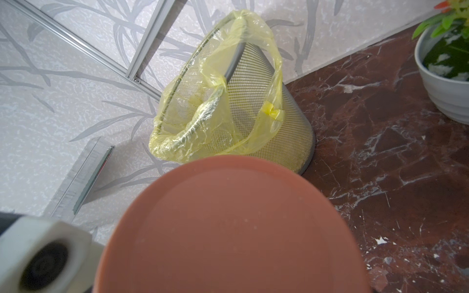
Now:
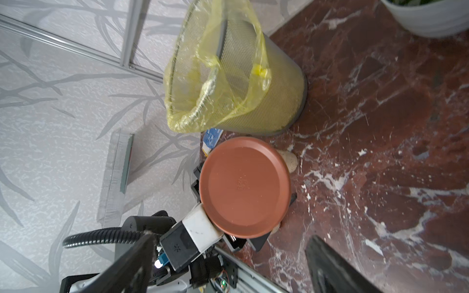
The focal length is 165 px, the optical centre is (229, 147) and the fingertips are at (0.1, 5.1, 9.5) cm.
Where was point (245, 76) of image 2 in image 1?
[252, 112]
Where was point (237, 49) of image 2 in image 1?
[249, 81]
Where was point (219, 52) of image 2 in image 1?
[229, 75]
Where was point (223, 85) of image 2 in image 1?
[224, 113]
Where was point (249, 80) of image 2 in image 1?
[256, 117]
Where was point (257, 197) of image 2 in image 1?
out of view
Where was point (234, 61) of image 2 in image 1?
[244, 92]
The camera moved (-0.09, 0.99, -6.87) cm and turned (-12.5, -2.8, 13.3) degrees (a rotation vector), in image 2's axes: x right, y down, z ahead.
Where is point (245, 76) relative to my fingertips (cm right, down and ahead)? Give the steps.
Match in image 1: (252, 112)
Lens distortion: small, but non-square pixels can throw off triangulation
Estimated depth ≈ 29.1 cm
Right of the camera ≈ 2.8 cm
Down from the camera ≈ -11.7 cm
Offset = (right, down, depth) - fingertips = (2.8, -11.7, 29.1) - (0.1, 5.1, 9.5) = (2.7, -16.8, 19.6) cm
Between the fingers? no
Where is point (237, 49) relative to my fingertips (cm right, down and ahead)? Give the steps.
Match in image 1: (249, 81)
Lens distortion: small, but non-square pixels can throw off triangulation
Estimated depth ≈ 26.3 cm
Right of the camera ≈ 1.3 cm
Down from the camera ≈ -14.7 cm
Offset = (right, down, depth) - fingertips = (1.3, -14.7, 26.3) - (0.1, 5.1, 9.5) = (1.2, -19.8, 16.8) cm
Between the fingers? no
